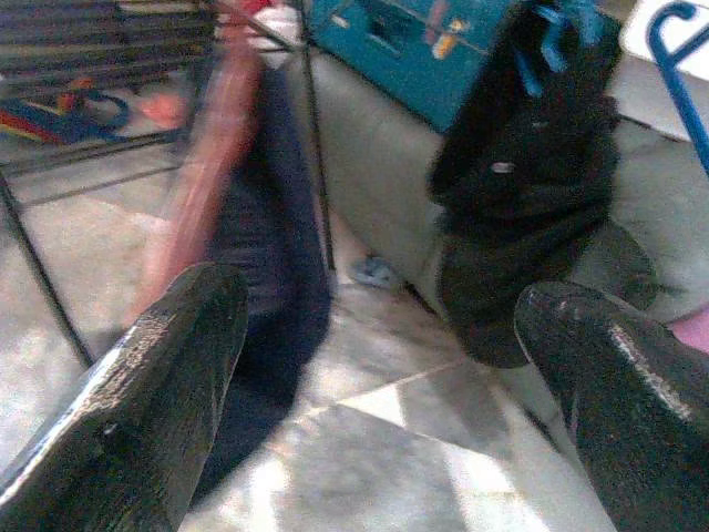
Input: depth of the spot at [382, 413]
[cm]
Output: 88 cm
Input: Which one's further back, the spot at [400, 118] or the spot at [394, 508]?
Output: The spot at [400, 118]
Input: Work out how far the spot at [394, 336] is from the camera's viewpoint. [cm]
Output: 100 cm
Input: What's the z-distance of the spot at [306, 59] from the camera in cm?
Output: 91 cm
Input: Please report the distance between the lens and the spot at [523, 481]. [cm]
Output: 84 cm
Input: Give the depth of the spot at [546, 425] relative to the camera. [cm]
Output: 92 cm
